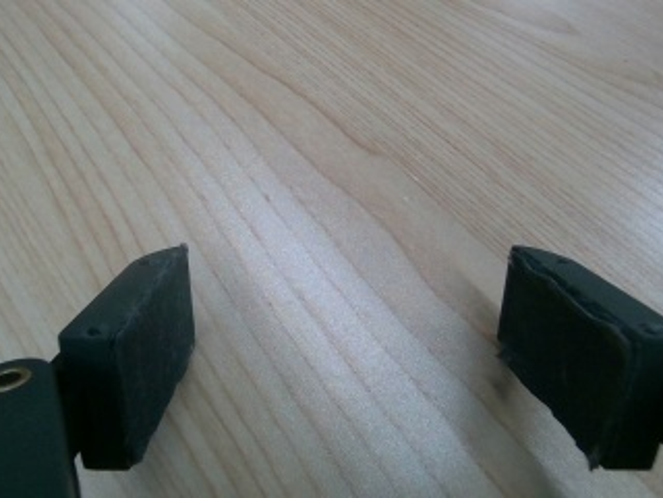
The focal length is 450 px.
Measured from the camera, the spot at pixel (x=552, y=449) is 9 cm away.
distance from the spot at pixel (x=552, y=449) to the spot at pixel (x=21, y=146) is roughly 16 cm
The spot at pixel (x=315, y=264) lies at roughly 11 cm from the camera.
